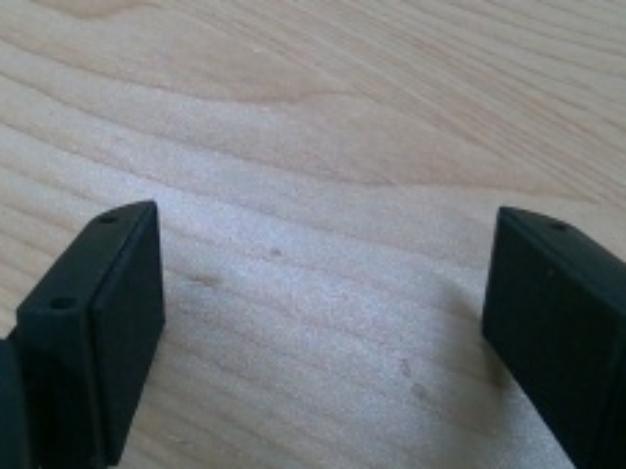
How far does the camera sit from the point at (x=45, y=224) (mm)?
112

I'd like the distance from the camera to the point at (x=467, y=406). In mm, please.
102

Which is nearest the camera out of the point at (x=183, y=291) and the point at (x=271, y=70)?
point at (x=183, y=291)

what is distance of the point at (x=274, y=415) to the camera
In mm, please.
99

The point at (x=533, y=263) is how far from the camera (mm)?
83

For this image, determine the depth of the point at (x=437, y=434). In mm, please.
100

